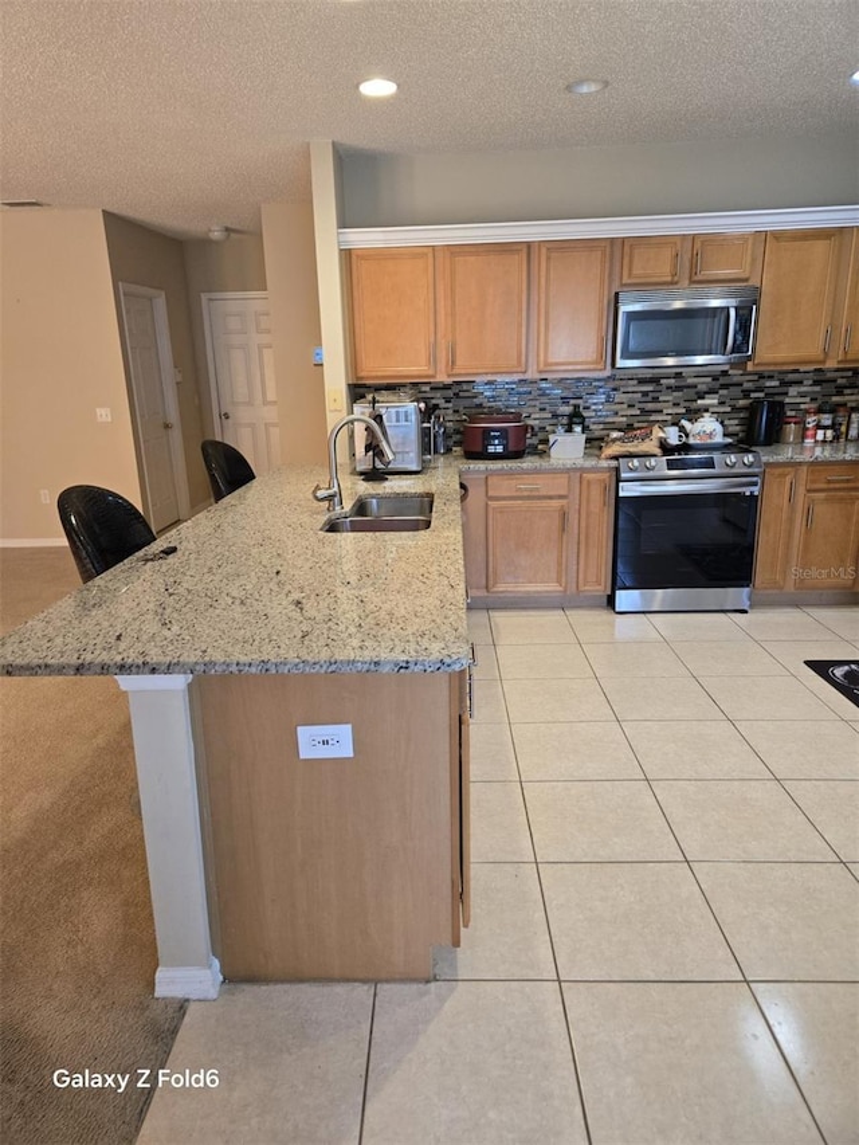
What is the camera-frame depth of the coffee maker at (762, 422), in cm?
417.6
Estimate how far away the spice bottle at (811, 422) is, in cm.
418.4
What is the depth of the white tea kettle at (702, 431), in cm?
404.3
